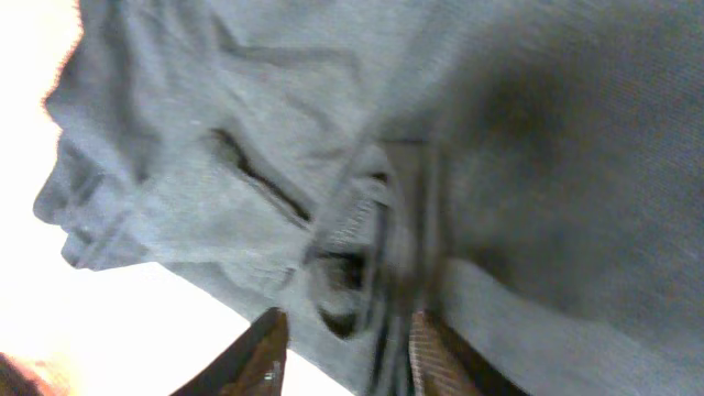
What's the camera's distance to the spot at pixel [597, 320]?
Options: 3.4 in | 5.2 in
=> 5.2 in
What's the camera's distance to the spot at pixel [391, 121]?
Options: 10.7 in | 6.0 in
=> 6.0 in
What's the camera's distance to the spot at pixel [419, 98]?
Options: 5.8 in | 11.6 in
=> 5.8 in
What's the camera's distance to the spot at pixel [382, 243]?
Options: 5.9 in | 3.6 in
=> 5.9 in
